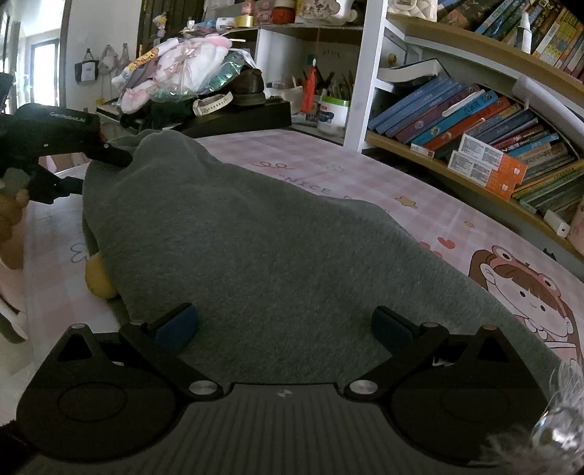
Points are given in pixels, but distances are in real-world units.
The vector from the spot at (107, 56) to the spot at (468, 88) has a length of 268.5cm.
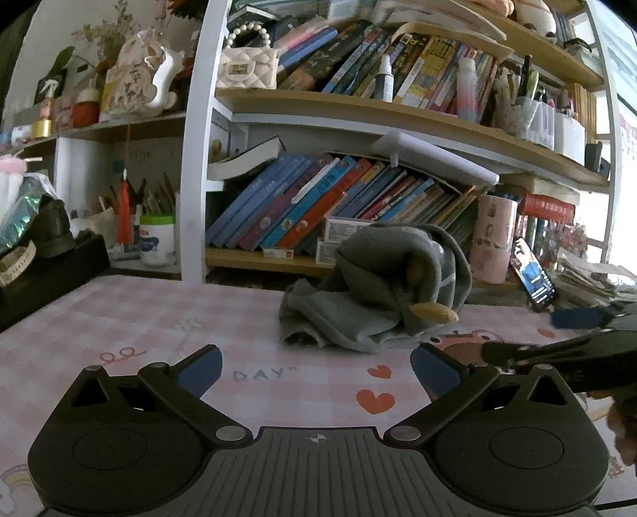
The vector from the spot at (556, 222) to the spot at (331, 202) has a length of 57.2cm.
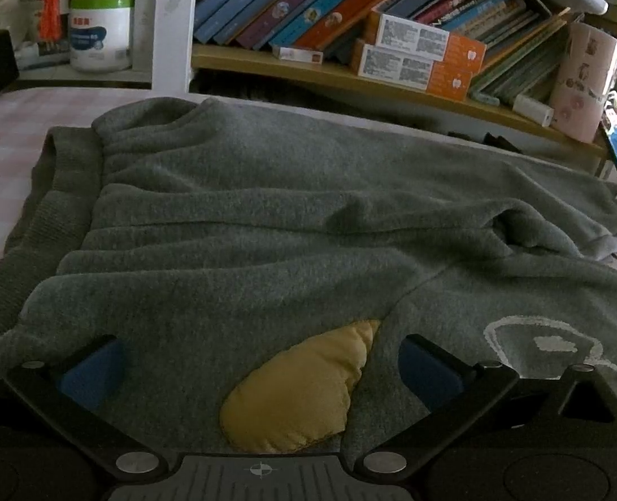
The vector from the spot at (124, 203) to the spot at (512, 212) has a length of 20.6cm.
